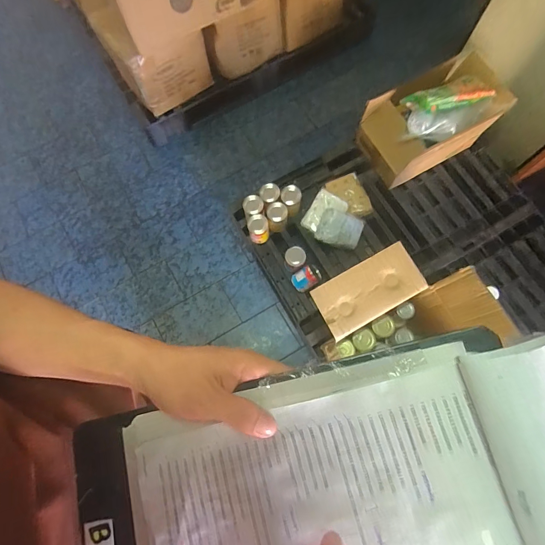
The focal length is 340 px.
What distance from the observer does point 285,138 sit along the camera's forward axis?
158.6 cm

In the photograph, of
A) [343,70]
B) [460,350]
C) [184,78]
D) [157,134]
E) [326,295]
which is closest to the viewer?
[460,350]

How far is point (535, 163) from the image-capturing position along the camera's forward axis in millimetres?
1234

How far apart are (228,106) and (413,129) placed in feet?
2.913

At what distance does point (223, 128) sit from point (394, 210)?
2.947 feet

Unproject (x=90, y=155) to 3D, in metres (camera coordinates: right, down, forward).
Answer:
(-0.888, -0.569, 1.643)

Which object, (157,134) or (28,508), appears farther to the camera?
(157,134)

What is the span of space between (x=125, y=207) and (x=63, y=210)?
0.945ft

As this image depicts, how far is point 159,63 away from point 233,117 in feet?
1.456

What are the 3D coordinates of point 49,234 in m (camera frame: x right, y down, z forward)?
(-1.002, -0.169, 1.508)

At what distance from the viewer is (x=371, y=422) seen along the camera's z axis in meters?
0.239

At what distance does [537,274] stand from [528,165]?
1.320 ft

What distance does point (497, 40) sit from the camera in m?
1.228

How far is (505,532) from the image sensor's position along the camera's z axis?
0.213 m

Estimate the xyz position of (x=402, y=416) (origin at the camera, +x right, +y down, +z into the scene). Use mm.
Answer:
(90, 100, 235)

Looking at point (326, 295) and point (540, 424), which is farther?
point (326, 295)

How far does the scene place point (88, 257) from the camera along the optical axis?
1.483m

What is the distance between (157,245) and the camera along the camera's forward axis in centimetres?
148.7

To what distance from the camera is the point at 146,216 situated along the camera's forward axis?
1532mm

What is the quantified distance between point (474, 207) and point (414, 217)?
224mm

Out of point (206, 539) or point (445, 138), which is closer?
point (206, 539)

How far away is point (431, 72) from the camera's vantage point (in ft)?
4.061

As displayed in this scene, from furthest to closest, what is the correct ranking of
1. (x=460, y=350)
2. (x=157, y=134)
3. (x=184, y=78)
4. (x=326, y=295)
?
(x=157, y=134) → (x=184, y=78) → (x=326, y=295) → (x=460, y=350)
